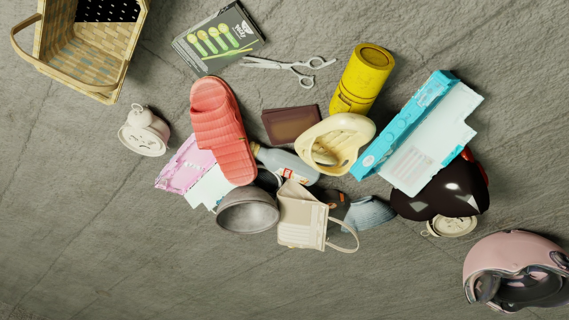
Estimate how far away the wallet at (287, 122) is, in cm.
83.0
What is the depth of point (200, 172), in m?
0.94
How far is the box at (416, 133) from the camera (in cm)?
71.8
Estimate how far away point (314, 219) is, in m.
0.90
